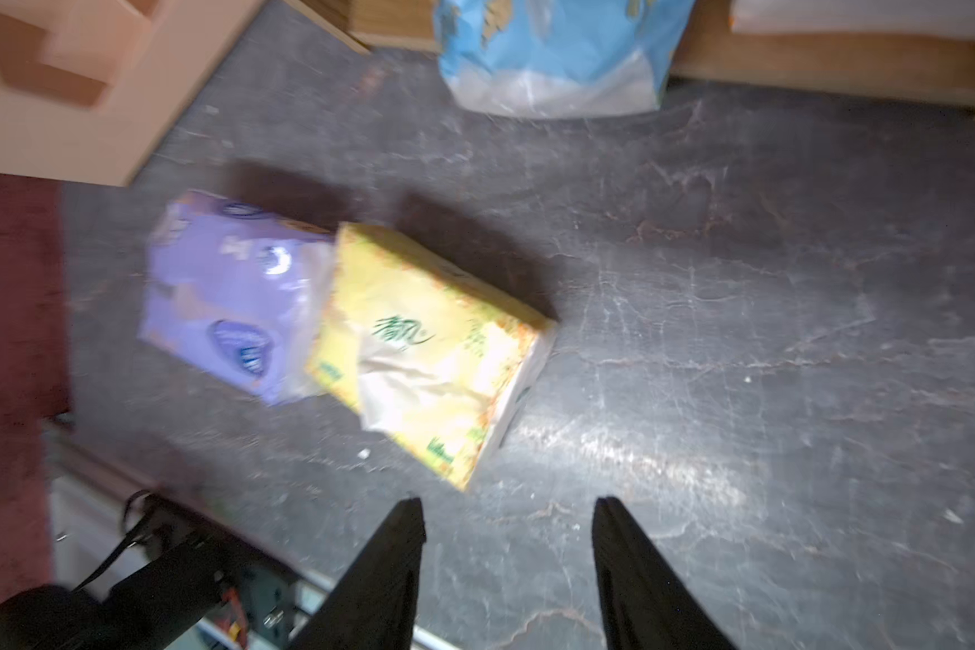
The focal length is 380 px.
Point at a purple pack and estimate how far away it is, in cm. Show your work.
Position in the image: (238, 264)
Edge pixels: (229, 382), (246, 204)
Apparent span = sqrt((246 - 229)^2 + (382 - 204)^2) = 179 px
Physical span ≈ 11.0 cm
Distance = focal length * physical span / apparent span = 380 * 11.0 / 179 = 23.4 cm
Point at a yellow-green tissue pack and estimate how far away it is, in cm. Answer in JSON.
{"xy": [432, 350], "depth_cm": 18.9}
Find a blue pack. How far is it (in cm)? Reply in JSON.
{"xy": [551, 47], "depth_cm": 14.4}
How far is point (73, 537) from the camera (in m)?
0.457
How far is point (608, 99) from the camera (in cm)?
15.1
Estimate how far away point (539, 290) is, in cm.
22.1
